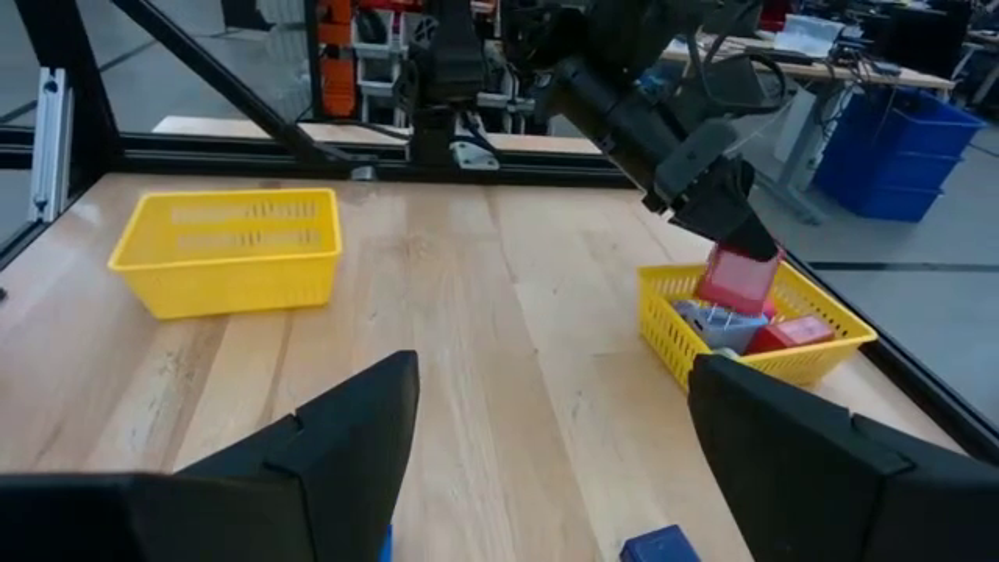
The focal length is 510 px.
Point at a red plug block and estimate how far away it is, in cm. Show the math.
Position in the image: (799, 333)
Edge pixels: (750, 341), (829, 326)
Size in pixels = sqrt((829 - 750)^2 + (341 - 326)^2) = 80 px
True size ≈ 6.5 cm
Distance = focal length * true size / size in pixels = 510 * 6.5 / 80 = 41.4 cm
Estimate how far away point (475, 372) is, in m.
0.373
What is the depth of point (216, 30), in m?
3.736
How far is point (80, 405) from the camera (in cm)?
31.0
